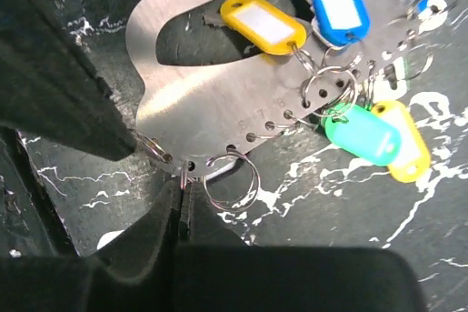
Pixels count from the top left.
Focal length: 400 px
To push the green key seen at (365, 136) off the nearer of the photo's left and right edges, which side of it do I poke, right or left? left
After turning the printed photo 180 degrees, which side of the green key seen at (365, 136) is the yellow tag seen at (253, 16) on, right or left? right
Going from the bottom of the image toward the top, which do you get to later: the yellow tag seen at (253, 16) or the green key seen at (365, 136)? the yellow tag
